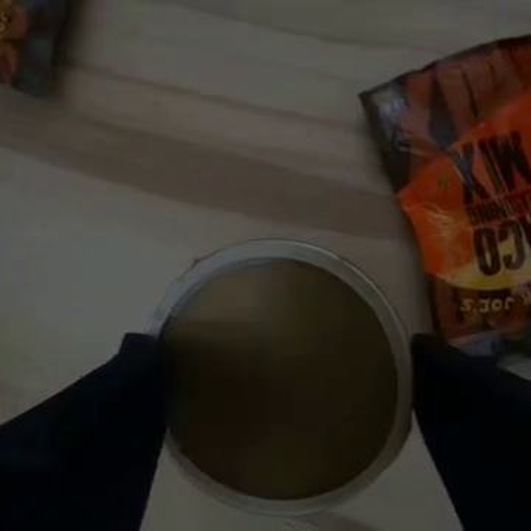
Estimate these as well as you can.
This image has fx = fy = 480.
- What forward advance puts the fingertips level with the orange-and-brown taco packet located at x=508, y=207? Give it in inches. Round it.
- 3in
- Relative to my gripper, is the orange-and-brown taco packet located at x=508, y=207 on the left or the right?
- right
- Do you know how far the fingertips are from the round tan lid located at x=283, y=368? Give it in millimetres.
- 16mm
